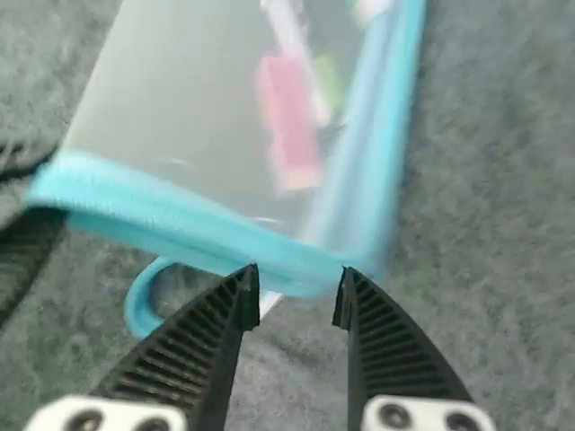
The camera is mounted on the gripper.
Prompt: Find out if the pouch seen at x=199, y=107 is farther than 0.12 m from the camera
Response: yep

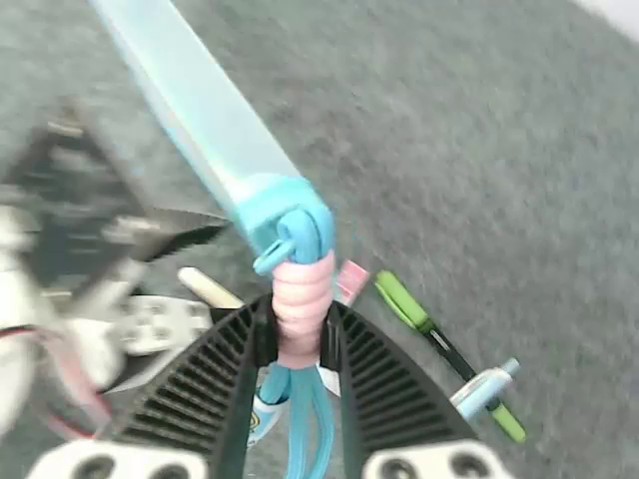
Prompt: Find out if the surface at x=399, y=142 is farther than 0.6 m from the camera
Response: nope

